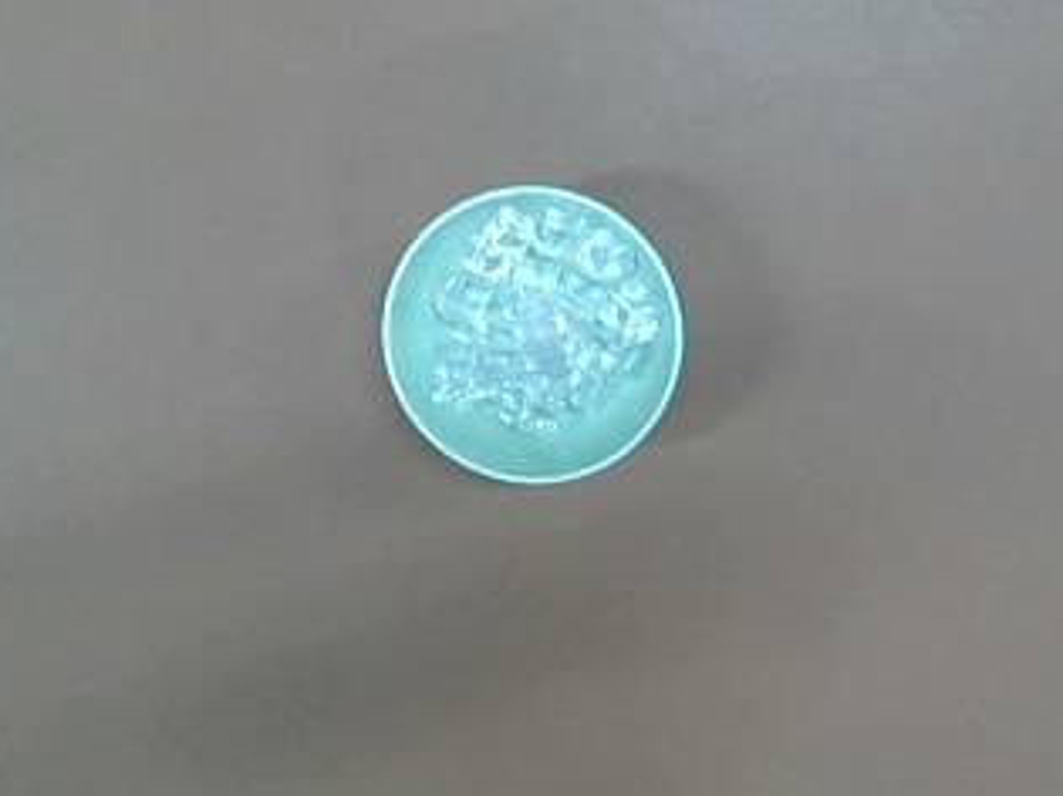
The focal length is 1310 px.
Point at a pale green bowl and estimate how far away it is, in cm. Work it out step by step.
Location: (480, 443)
Endpoints: (426, 228), (640, 443)
Span in pixels = sqrt((640 - 426)^2 + (443 - 228)^2) = 303 px
Actual span ≈ 13.6 cm
Depth = focal length * actual span / span in pixels = 1310 * 13.6 / 303 = 58.8 cm
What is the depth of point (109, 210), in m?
0.624
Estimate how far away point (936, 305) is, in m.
0.632
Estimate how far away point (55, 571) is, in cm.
65.6
